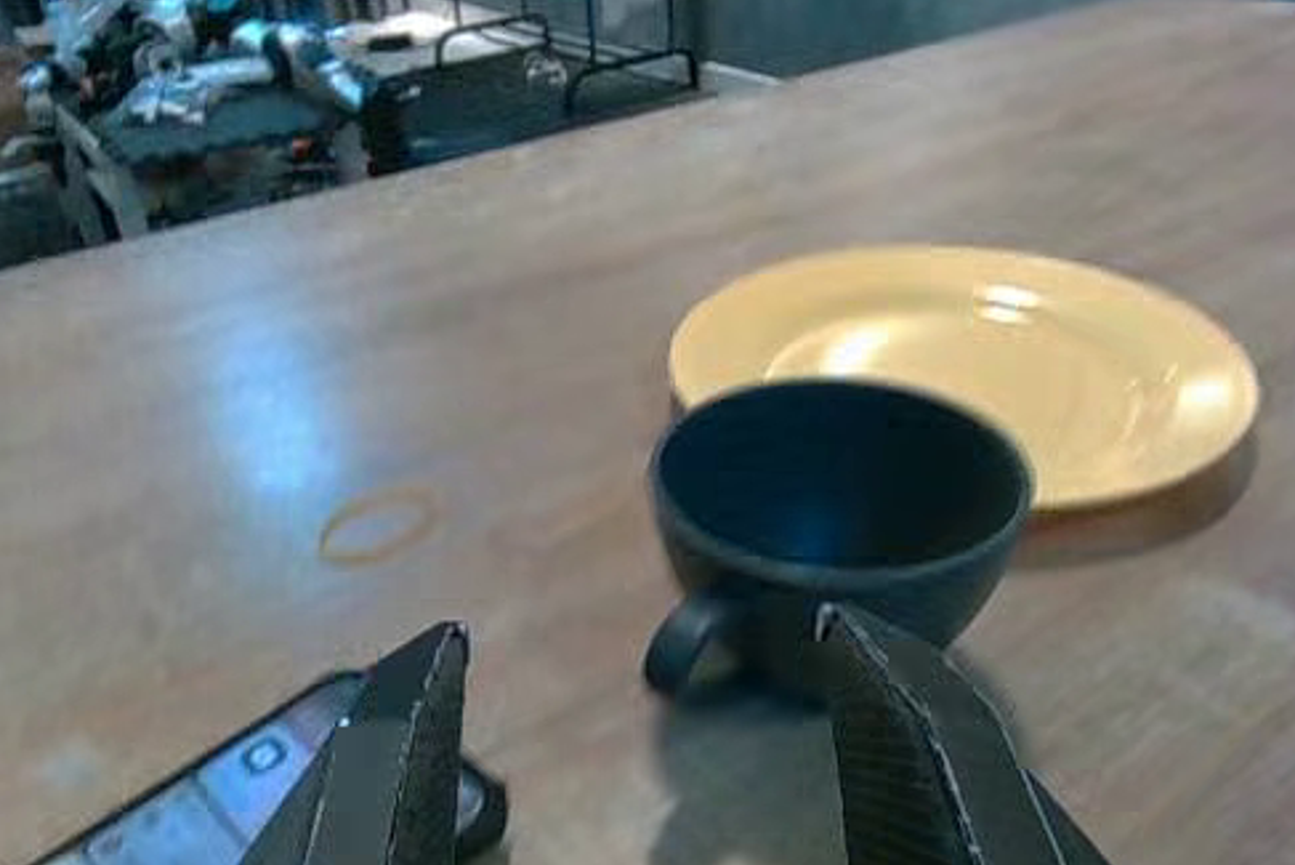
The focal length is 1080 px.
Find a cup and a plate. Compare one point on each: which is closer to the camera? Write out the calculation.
Cup: pixel (809, 499), depth ≈ 32.2 cm
Plate: pixel (1112, 379), depth ≈ 42.0 cm
Comparison: 32.2 < 42.0
Closer to the camera: cup
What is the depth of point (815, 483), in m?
0.321
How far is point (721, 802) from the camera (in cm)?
27.7
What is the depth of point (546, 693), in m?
0.314
